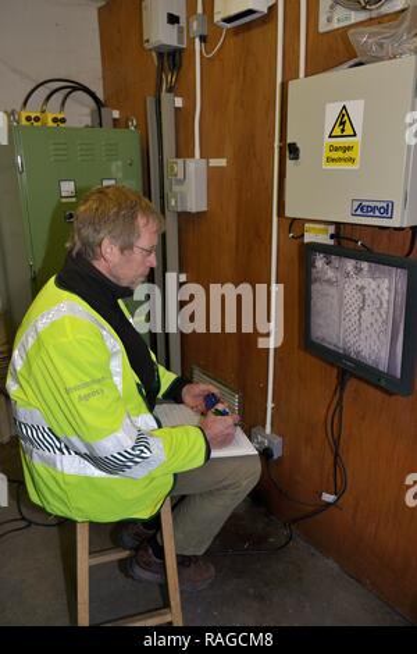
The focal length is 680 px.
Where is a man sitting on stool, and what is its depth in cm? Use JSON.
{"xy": [116, 402], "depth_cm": 159.2}
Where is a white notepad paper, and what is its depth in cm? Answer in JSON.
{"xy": [193, 419], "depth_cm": 193.2}
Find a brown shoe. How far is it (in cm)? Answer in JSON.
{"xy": [157, 569], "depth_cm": 200.3}
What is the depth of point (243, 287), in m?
2.274
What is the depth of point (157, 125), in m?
2.446
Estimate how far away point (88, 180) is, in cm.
250.8
